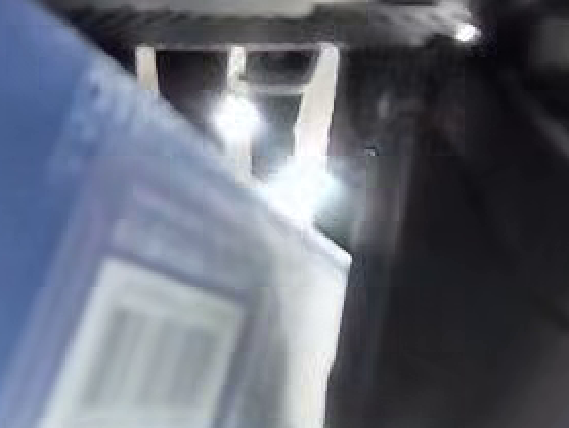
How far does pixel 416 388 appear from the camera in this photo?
65 millimetres

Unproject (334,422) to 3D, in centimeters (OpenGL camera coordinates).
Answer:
(0.6, -2.5, -7.8)

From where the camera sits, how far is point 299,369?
90mm

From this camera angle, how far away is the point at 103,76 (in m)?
0.059

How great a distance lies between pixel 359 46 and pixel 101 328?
44 millimetres

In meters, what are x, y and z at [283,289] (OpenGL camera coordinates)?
(0.000, -0.011, -0.087)

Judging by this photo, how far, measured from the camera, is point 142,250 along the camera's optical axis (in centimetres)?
6.5

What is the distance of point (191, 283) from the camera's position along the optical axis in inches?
2.87

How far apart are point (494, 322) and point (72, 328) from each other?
0.123ft

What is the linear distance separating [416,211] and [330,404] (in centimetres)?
3.0

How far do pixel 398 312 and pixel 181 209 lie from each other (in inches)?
1.03

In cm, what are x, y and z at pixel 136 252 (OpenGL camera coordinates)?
(-1.5, -0.4, -6.3)

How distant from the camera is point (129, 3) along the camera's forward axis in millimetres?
62

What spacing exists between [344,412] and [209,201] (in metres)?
0.030

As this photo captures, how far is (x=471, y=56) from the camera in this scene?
60 mm

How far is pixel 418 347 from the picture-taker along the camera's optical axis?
6.4 centimetres

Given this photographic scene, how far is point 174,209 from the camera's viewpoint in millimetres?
69

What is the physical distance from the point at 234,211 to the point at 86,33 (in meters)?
0.028
